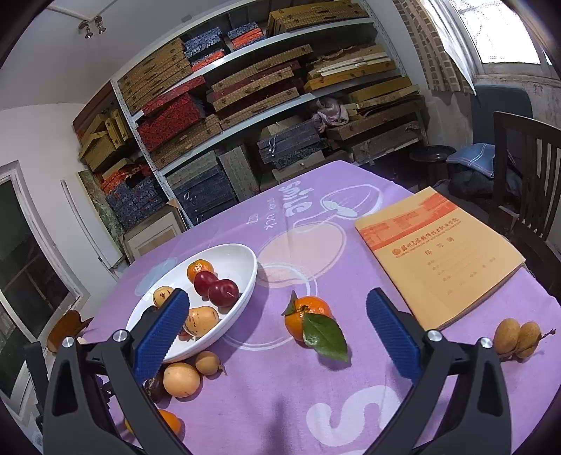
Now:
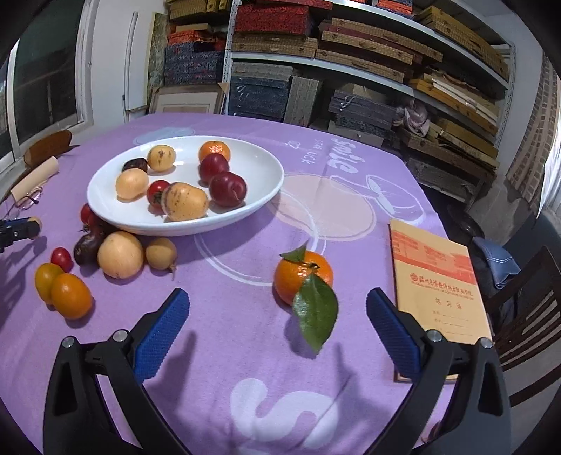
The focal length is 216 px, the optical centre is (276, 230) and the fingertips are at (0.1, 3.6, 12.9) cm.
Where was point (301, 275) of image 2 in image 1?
[300, 319]
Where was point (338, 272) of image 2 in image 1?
[335, 297]
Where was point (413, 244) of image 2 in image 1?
[383, 226]
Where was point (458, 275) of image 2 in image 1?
[436, 216]
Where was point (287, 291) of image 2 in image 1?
[299, 335]
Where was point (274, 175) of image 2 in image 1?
[248, 259]
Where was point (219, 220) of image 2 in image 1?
[230, 317]
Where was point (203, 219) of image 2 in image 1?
[219, 323]
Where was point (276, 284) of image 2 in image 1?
[292, 334]
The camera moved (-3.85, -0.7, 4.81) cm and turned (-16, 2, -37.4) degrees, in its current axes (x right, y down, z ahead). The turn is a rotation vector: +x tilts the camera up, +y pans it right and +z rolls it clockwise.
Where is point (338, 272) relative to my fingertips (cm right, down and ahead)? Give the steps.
Match in image 1: (335, 297)
Lens distortion: small
Corrected for the turn = (335, 297) rotated by (16, -2, 37.4) degrees = (293, 256)
Disparity in x = 293 - 338 = -45 px
Pixels from centre = 293 - 276 = 17 px
Depth = (focal length * move right - pixels from centre * move ahead) / disparity = (216 * (-3.85) - 17 * 4.81) / (-45) = (-831.6 - 81.77) / (-45) = -913.37 / (-45) = 20.3 cm
Right of the camera: about 6.0 cm
Down from the camera: about 4.1 cm
Offset = (right, down, depth) - fingertips = (6.0, 4.1, 20.3) - (0.1, 3.6, 12.9) = (5.9, 0.5, 7.4) cm
Between the fingers? no
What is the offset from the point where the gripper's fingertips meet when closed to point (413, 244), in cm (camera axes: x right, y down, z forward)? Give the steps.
Match in image 1: (383, 226)
Lens distortion: too large to triangulate
Estimated depth: about 24.1 cm
Right of the camera: about 17.9 cm
Down from the camera: about 1.8 cm
Offset = (right, down, depth) - fingertips = (17.9, 1.8, 24.1) - (0.1, 3.6, 12.9) = (17.8, -1.8, 11.2) cm
Between the fingers? no
